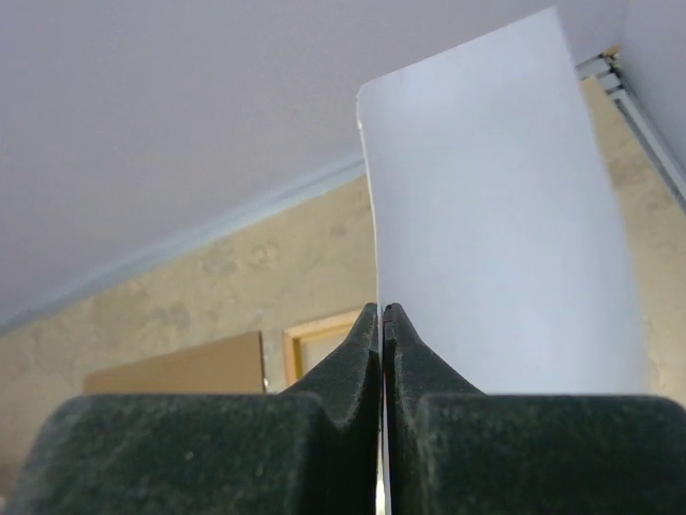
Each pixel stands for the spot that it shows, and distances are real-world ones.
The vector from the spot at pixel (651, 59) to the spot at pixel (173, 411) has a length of 630 millimeters.
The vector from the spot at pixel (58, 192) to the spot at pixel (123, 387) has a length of 292 millimeters.
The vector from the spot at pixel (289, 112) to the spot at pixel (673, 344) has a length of 507 millimeters.
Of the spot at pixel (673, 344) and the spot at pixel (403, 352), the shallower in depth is the spot at pixel (403, 352).
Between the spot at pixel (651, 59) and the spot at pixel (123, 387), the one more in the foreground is the spot at pixel (651, 59).
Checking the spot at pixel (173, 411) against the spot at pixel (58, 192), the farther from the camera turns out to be the spot at pixel (58, 192).
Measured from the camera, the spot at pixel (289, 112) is 574 millimeters away.
